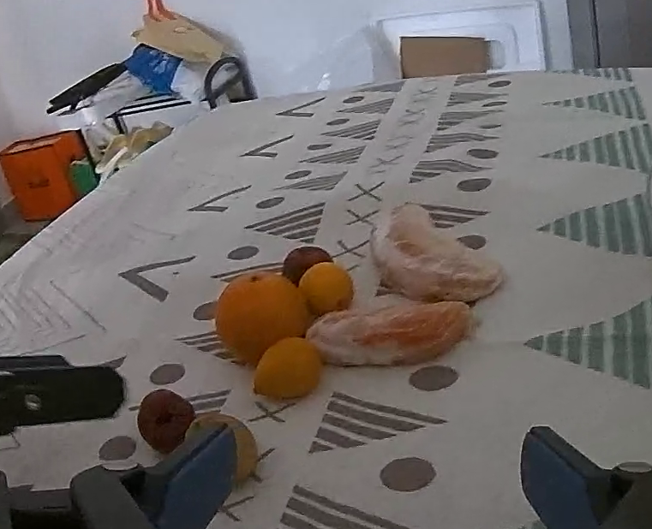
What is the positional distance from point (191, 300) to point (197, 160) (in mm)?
219

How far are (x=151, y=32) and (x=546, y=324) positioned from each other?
1907 mm

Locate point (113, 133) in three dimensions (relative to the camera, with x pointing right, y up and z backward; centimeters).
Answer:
(-72.0, 44.3, -205.0)

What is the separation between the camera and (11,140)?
8.333ft

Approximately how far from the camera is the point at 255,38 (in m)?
1.900

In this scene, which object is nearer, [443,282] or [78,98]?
[443,282]

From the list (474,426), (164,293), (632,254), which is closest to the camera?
(474,426)

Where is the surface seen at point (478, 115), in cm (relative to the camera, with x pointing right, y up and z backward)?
(10.9, 10.9, -44.5)

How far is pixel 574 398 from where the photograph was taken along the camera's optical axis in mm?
214

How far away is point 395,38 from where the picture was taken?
5.649ft

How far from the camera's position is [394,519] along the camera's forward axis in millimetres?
195

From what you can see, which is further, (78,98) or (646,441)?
(78,98)

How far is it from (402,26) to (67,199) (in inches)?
57.87

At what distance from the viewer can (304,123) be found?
1.727ft

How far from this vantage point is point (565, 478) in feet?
0.338

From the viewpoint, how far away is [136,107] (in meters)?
1.958

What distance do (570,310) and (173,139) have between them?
450mm

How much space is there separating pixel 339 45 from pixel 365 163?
4.409ft

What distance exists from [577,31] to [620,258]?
149.1 centimetres

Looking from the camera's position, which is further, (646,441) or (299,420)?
(299,420)

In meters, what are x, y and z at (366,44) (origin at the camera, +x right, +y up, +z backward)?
(0.101, 0.585, -1.635)

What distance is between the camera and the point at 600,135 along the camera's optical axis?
373 millimetres

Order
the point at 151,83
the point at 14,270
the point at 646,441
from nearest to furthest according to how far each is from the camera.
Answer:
1. the point at 646,441
2. the point at 14,270
3. the point at 151,83
